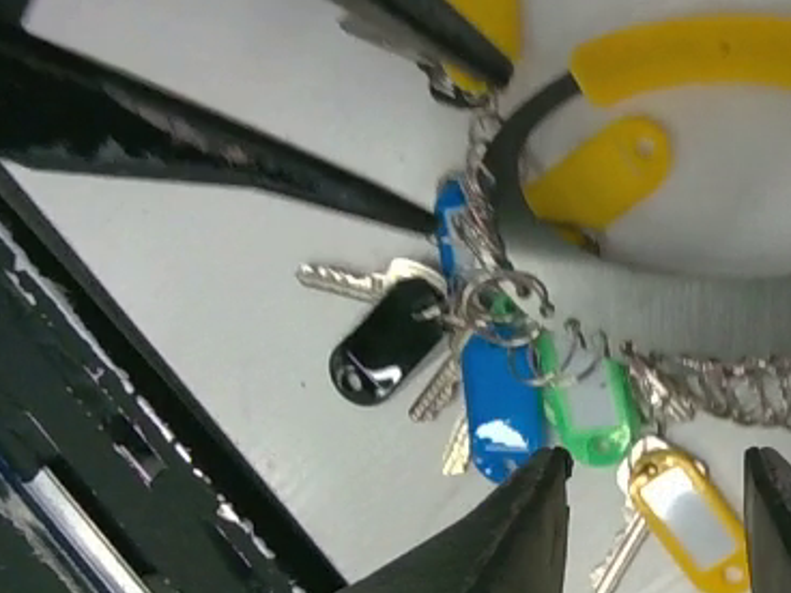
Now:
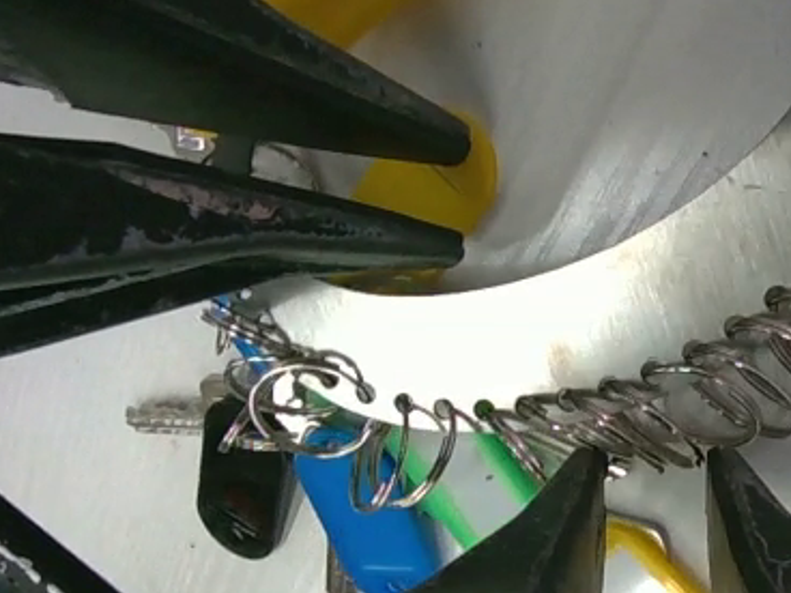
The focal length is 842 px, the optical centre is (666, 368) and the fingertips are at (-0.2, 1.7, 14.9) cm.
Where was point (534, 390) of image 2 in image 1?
[662, 347]
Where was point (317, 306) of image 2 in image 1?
[528, 237]
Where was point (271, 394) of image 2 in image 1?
[484, 289]
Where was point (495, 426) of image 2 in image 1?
[629, 359]
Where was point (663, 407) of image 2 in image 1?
[737, 380]
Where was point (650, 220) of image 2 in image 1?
[767, 267]
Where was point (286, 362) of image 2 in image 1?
[502, 268]
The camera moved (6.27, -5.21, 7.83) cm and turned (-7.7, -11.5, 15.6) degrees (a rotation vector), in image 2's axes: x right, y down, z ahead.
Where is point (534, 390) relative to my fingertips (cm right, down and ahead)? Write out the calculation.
Same point in image 1: (662, 347)
Lens distortion: small
Without the rotation = (662, 347) rotated by (7.7, 11.5, -15.6) degrees = (811, 211)
Shift in x = 811 - 534 = 277 px
Pixels from centre = 811 - 666 = 145 px
Depth = (focal length * move right - pixels from centre * move ahead) / shift = (842 * 6.27 - 145 * 7.83) / 277 = (5279.34 - 1135.35) / 277 = 4143.99 / 277 = 15.0 cm
Right of the camera = (x - centre x) * depth / focal length = (534 - 666) * 15.0 / 842 = -2.4 cm
Down from the camera = (y - centre y) * depth / focal length = (390 - 368) * 15.0 / 842 = 0.4 cm
From the fingertips = (right, down, depth) - fingertips = (-2.4, 0.4, 15.0) - (-0.2, 1.7, 14.9) = (-2.2, -1.3, 0.1) cm
Between the fingers? maybe
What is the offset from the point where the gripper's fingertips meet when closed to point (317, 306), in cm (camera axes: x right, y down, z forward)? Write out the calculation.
Same point in image 1: (528, 237)
Lens distortion: small
Without the rotation = (528, 237) rotated by (7.7, 11.5, -15.6) degrees = (649, 142)
Shift in x = 649 - 317 = 332 px
Pixels from centre = 649 - 666 = -17 px
Depth = (focal length * move right - pixels from centre * move ahead) / shift = (842 * 6.27 - (-17) * 7.83) / 332 = (5279.34 - (-133.11)) / 332 = 5412.45 / 332 = 16.3 cm
Right of the camera = (x - centre x) * depth / focal length = (317 - 666) * 16.3 / 842 = -6.8 cm
Down from the camera = (y - centre y) * depth / focal length = (306 - 368) * 16.3 / 842 = -1.2 cm
From the fingertips = (right, down, depth) - fingertips = (-6.8, -1.2, 16.3) - (-0.2, 1.7, 14.9) = (-6.6, -2.9, 1.4) cm
Between the fingers? no
